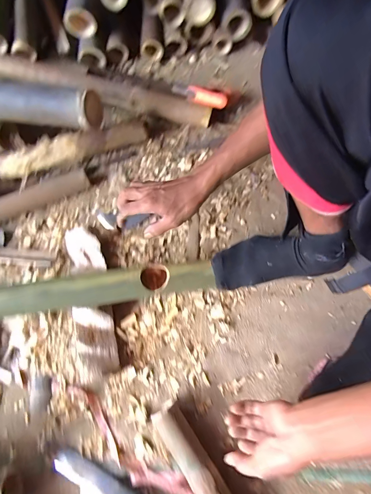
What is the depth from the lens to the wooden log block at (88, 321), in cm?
58.7
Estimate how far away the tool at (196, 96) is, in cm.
71.7
